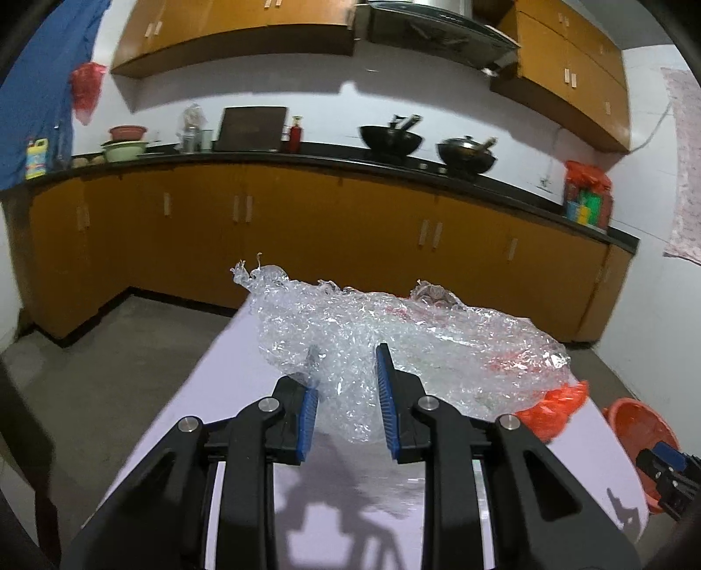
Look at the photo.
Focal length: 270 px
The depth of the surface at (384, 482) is 18.9 cm.
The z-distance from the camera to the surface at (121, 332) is 94.0 cm.
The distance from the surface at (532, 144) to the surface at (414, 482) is 196.8 cm.
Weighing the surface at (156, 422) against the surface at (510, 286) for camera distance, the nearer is the surface at (156, 422).
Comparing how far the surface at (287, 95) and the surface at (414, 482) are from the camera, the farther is the surface at (287, 95).
